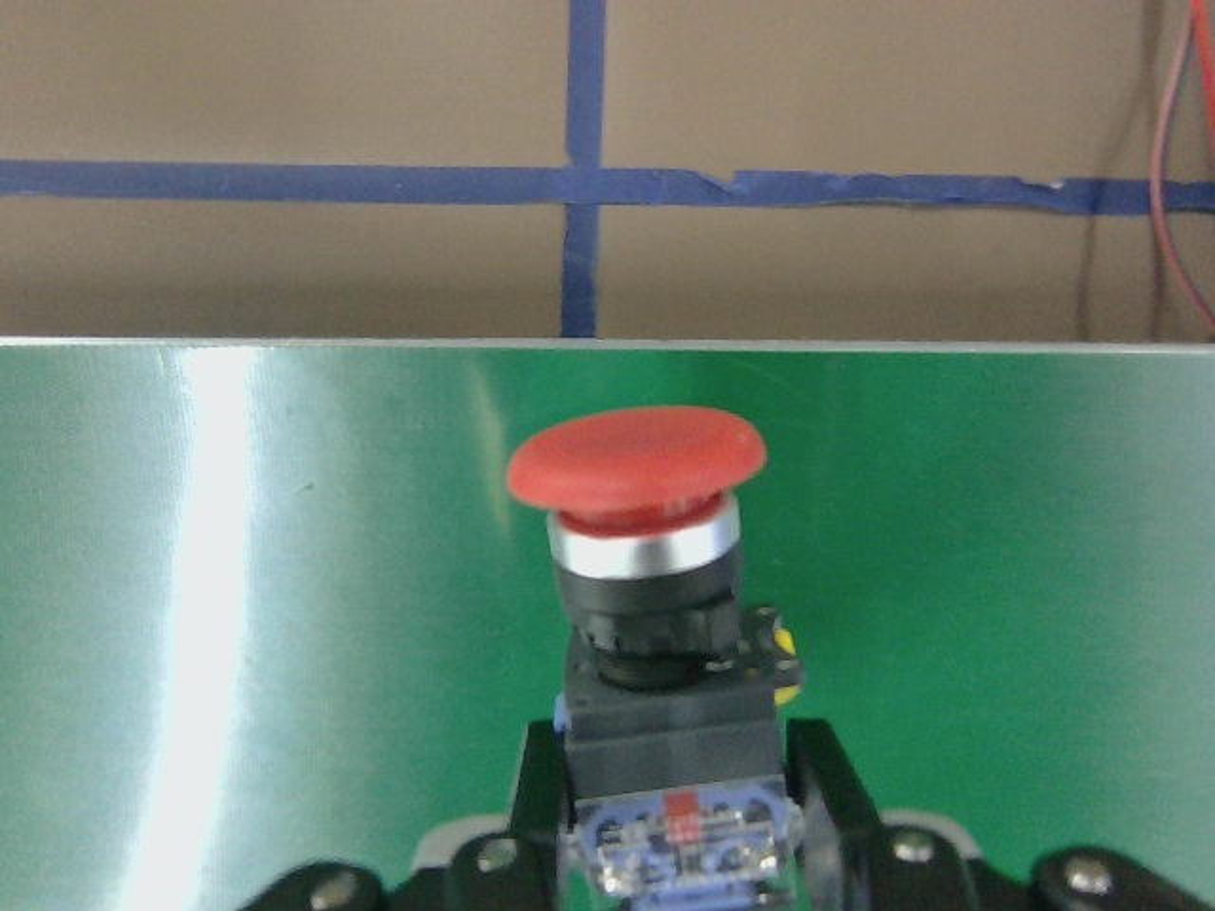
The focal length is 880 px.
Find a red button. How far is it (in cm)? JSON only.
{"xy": [638, 464], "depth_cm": 13.8}
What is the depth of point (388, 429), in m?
0.189
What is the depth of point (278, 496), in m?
0.192
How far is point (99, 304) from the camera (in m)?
0.252
